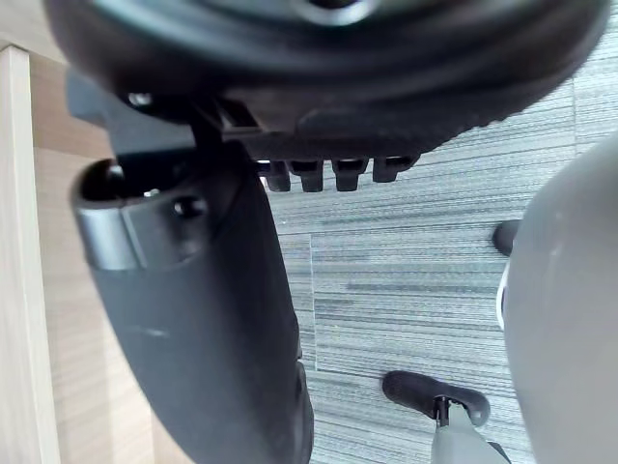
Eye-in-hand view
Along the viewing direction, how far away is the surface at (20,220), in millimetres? 302 mm
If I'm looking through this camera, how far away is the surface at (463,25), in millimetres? 38 mm
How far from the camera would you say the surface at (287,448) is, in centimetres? 7.6 cm
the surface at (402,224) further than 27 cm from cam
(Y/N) Y
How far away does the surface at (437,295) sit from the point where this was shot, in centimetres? 57.0 cm
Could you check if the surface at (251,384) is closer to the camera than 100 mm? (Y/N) Y
